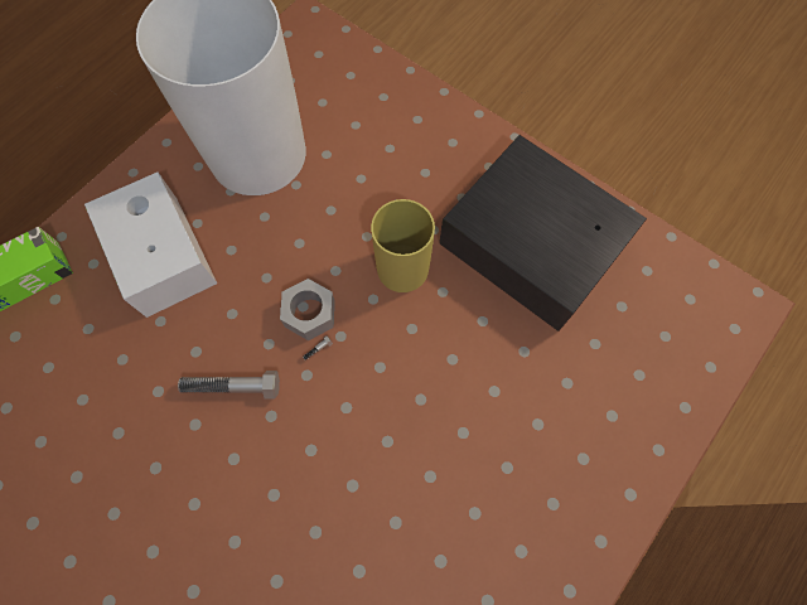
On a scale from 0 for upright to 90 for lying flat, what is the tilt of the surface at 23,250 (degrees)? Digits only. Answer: 90
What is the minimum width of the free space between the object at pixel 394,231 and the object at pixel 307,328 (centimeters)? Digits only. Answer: 4.0
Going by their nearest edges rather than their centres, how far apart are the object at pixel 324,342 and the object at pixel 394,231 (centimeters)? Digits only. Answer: 6.2
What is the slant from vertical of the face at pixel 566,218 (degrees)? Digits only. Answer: 90
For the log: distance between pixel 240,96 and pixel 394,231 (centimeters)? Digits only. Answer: 14.8
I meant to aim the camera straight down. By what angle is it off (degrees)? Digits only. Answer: 20
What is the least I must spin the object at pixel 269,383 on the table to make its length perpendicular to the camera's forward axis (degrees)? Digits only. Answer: 0
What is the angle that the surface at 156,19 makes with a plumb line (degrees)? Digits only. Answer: 0
